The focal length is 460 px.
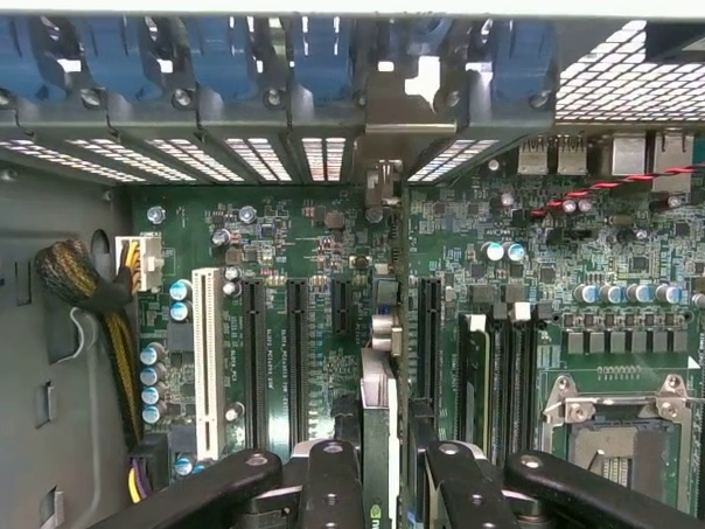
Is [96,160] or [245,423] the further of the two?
[245,423]

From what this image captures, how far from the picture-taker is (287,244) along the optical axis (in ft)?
0.702

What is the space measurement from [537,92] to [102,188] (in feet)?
0.569

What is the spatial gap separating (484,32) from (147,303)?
0.180m

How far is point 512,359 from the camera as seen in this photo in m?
0.218

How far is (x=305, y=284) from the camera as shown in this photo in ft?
0.698

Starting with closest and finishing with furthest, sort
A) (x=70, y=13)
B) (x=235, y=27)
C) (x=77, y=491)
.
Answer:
(x=70, y=13)
(x=235, y=27)
(x=77, y=491)

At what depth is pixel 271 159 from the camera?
14.7 centimetres

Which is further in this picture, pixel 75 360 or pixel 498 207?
pixel 498 207

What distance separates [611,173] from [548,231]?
38 mm

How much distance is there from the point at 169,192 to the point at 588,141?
191 millimetres

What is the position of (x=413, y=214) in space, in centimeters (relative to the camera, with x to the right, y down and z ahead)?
(2.9, -2.3, 21.6)

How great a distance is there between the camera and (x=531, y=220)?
0.677 ft

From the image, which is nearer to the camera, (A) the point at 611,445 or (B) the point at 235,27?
(B) the point at 235,27

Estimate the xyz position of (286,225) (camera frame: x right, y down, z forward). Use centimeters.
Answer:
(-3.1, -1.8, 21.4)

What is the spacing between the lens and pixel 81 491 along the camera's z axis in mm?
176

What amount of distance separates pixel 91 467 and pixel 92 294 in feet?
0.275

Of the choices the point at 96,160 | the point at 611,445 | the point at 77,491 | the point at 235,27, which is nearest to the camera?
the point at 235,27

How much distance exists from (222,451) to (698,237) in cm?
25.0

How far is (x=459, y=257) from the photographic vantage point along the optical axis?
0.218 m

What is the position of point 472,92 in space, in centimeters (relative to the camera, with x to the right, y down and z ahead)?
(2.8, -3.9, 10.6)

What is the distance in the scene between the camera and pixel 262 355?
21.5 cm

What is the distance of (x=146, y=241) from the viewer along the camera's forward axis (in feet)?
0.630
